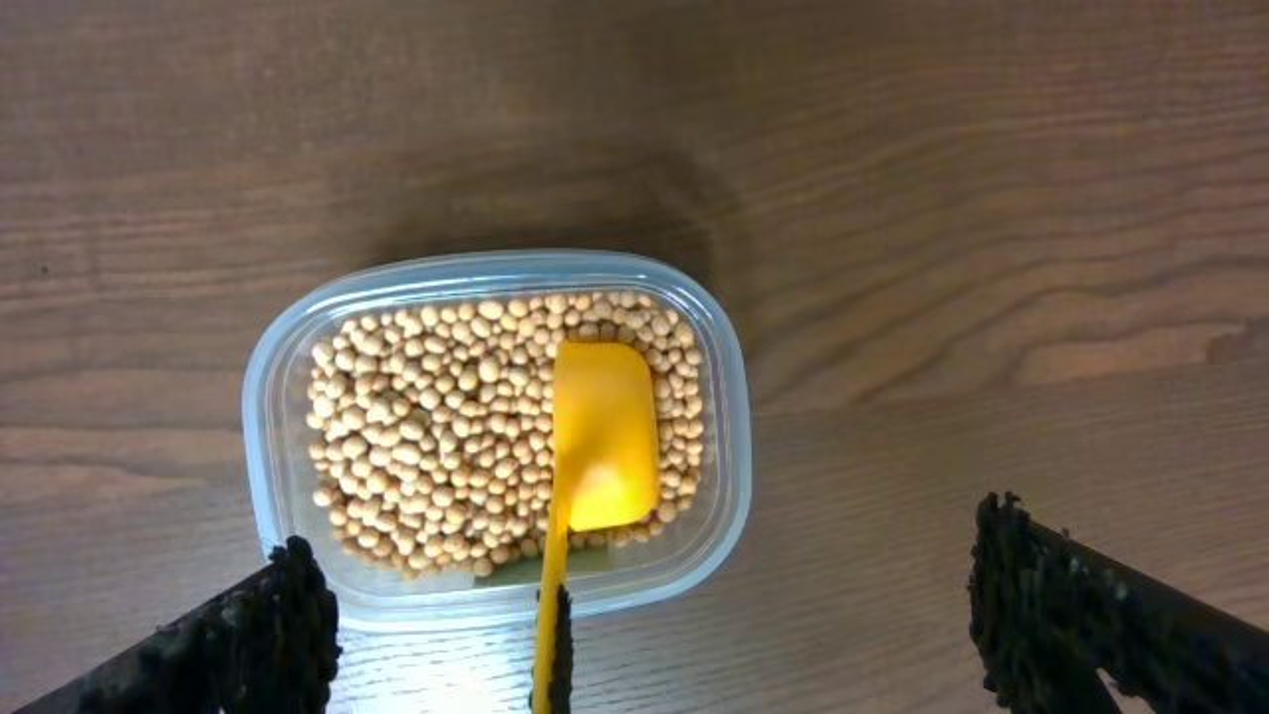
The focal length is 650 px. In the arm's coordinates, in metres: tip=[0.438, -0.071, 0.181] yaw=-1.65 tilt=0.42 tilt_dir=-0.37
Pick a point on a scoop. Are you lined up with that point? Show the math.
Scoop: pixel (605, 407)
Where the gripper would land: (585, 454)
Offset right in the picture ≈ 0.007 m
Offset up in the picture ≈ 0.015 m
Picture right, in the arm's axes = (cos(yaw), sin(yaw)) = (cos(-1.65), sin(-1.65)) = (-0.079, -0.997)
Picture up, in the arm's axes = (-sin(yaw), cos(yaw)) = (0.997, -0.079)
Move = offset right × picture right + offset up × picture up = 0.007 × (-0.079, -0.997) + 0.015 × (0.997, -0.079) = (0.014, -0.008) m
New position = tip + move = (0.438, -0.071) + (0.014, -0.008) = (0.452, -0.079) m
Length of the move = √(0.014² + (-0.008)²) = 0.016 m
Lined up (within 0.02 m)? 0.016 < 0.02, so yes
